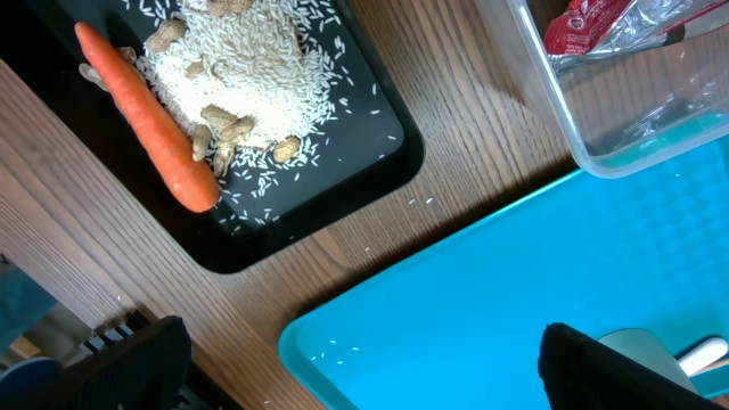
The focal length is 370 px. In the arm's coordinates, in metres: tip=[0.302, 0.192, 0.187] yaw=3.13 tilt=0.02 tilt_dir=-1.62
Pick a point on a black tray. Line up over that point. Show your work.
Black tray: pixel (368, 163)
Going straight down, the gripper lands at: (365, 139)
Error right in the image ≈ 0.003 m
Error up in the image ≈ -0.018 m
Image right, in the arm's axes = (cos(yaw), sin(yaw)) = (cos(3.13), sin(3.13)) = (-1.000, 0.012)
Image up, in the arm's axes = (-sin(yaw), cos(yaw)) = (-0.012, -1.000)
Move = error right · image right + error up · image up = 0.003 · (-1.000, 0.012) + (-0.018) · (-0.012, -1.000) = (-0.003, 0.018) m
New position = tip + move = (0.302, 0.192) + (-0.003, 0.018) = (0.299, 0.210) m
Distance to move = √((-0.003)² + 0.018²) = 0.018 m
Lined up to begin with (within 0.02 m)? 0.018 < 0.02, so yes
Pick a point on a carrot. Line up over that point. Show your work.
Carrot: pixel (186, 174)
Going straight down, the gripper lands at: (365, 139)
Error right in the image ≈ -0.123 m
Error up in the image ≈ -0.019 m
Image right, in the arm's axes = (cos(yaw), sin(yaw)) = (cos(3.13), sin(3.13)) = (-1.000, 0.012)
Image up, in the arm's axes = (-sin(yaw), cos(yaw)) = (-0.012, -1.000)
Move = error right · image right + error up · image up = -0.123 · (-1.000, 0.012) + (-0.019) · (-0.012, -1.000) = (0.123, 0.018) m
New position = tip + move = (0.302, 0.192) + (0.123, 0.018) = (0.425, 0.210) m
Distance to move = √(0.123² + 0.018²) = 0.124 m
Lined up to begin with (within 0.02 m)? 0.124 ≥ 0.02, so no
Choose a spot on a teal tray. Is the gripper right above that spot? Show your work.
Teal tray: pixel (598, 256)
Going straight down, the gripper lands at: (365, 139)
Error right in the image ≈ 0.199 m
Error up in the image ≈ -0.098 m
Image right, in the arm's axes = (cos(yaw), sin(yaw)) = (cos(3.13), sin(3.13)) = (-1.000, 0.012)
Image up, in the arm's axes = (-sin(yaw), cos(yaw)) = (-0.012, -1.000)
Move = error right · image right + error up · image up = 0.199 · (-1.000, 0.012) + (-0.098) · (-0.012, -1.000) = (-0.198, 0.100) m
New position = tip + move = (0.302, 0.192) + (-0.198, 0.100) = (0.104, 0.292) m
Distance to move = √((-0.198)² + 0.100²) = 0.222 m
Lined up (within 0.02 m)? 0.222 ≥ 0.02, so no
